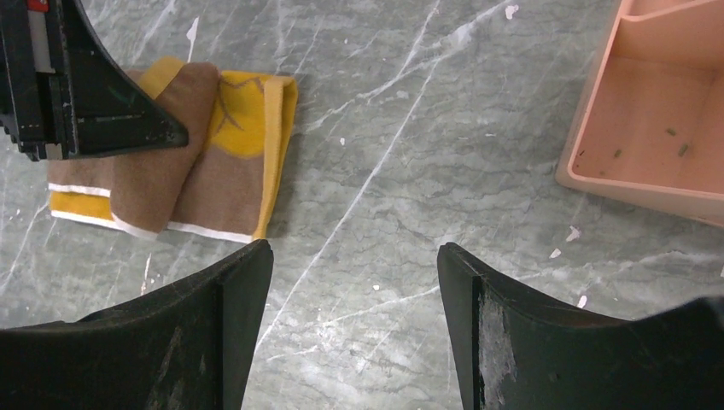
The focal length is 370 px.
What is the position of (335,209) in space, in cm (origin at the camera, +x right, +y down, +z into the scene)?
(-2.4, 0.5, 27.3)

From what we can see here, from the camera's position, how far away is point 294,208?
0.933 ft

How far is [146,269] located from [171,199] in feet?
0.288

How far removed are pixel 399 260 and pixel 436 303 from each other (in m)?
0.038

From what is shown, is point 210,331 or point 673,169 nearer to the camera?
point 210,331

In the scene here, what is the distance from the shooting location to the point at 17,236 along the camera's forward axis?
1.282 ft

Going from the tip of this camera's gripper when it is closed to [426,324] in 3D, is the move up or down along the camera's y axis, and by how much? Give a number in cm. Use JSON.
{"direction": "down", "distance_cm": 6.3}

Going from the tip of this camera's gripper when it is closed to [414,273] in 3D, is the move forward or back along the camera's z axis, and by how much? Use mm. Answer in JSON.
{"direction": "forward", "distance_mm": 104}

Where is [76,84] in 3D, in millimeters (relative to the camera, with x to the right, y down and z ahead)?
(-169, -69, 212)

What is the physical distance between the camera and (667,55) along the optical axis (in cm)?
19.9

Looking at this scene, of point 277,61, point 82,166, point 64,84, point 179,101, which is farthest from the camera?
point 82,166

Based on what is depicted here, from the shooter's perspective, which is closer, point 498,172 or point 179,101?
point 498,172

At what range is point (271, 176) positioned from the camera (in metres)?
0.269

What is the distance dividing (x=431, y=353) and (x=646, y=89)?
0.207 metres

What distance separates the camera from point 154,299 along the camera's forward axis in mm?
86

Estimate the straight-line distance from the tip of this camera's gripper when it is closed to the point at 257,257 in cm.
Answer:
3.9

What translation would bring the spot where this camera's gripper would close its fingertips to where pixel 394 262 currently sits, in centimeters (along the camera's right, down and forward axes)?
(2.3, 2.3, 10.8)

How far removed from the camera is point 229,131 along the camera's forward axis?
293 mm

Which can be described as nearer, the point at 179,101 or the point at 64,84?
the point at 64,84

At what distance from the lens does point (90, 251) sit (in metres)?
0.354

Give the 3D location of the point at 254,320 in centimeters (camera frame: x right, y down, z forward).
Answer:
(-3.9, 4.0, 12.7)

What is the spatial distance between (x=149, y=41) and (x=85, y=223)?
186 millimetres

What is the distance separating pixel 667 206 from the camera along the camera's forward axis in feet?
0.605

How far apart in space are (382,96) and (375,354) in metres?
0.183

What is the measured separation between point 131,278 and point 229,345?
295mm

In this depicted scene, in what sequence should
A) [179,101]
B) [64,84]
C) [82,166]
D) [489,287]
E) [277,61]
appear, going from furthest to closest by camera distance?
[82,166], [277,61], [179,101], [64,84], [489,287]

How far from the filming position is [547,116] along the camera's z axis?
0.230 metres
